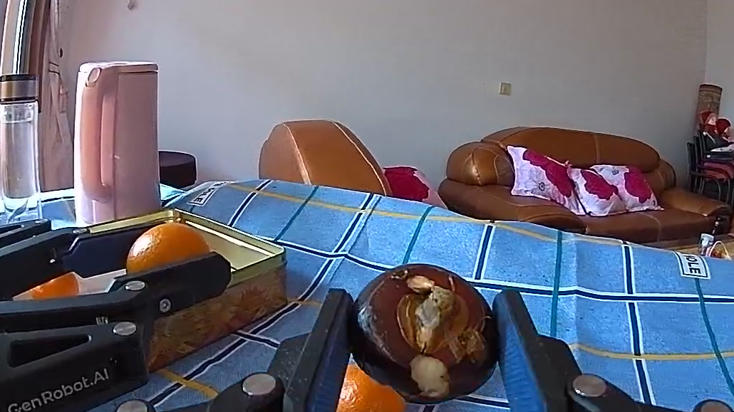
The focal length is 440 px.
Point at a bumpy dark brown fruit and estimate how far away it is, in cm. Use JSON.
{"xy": [424, 336], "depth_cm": 10.0}
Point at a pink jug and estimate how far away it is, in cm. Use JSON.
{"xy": [115, 104], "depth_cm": 44.5}
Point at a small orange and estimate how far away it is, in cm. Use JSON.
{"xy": [171, 243], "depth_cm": 15.7}
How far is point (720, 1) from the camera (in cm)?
346.8
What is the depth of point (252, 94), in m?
2.410
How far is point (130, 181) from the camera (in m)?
0.489
